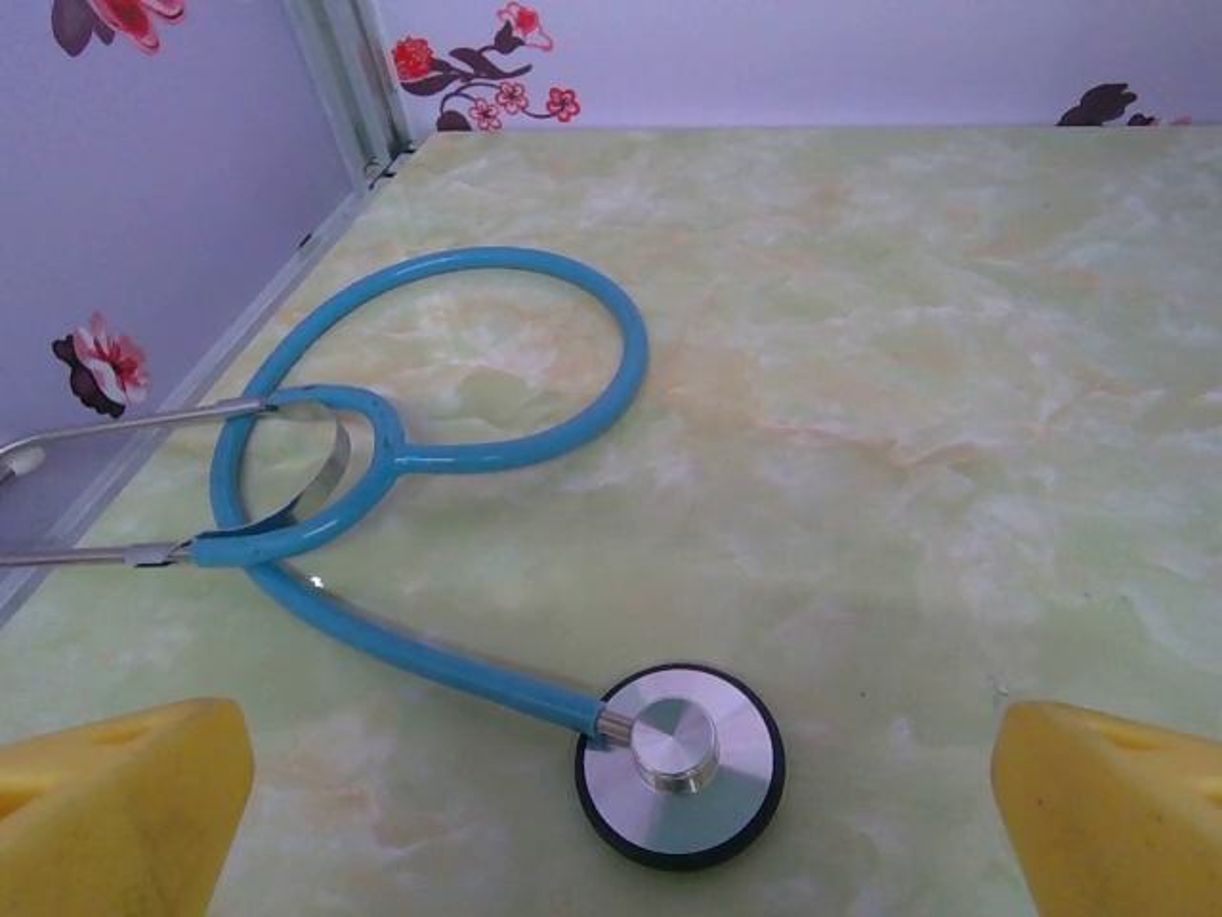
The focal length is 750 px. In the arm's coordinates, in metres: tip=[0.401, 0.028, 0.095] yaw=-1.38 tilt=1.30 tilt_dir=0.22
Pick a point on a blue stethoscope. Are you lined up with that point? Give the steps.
Blue stethoscope: pixel (392, 457)
Where the gripper would land if lowered vertically: (657, 881)
Error right in the picture ~ -0.072 m
Error up in the picture ~ 0.106 m
Picture right, in the arm's axes = (cos(yaw), sin(yaw)) = (cos(-1.38), sin(-1.38)) = (0.190, -0.982)
Picture up, in the arm's axes = (-sin(yaw), cos(yaw)) = (0.982, 0.190)
Move = error right * picture right + error up * picture up = -0.072 * (0.190, -0.982) + 0.106 * (0.982, 0.190) = (0.090, 0.091) m
New position = tip + move = (0.401, 0.028) + (0.090, 0.091) = (0.491, 0.119) m
Distance to move = sqrt(0.090**2 + 0.091**2) = 0.128 m
Lined up (within 0.02 m)? 0.128 >= 0.02, so no
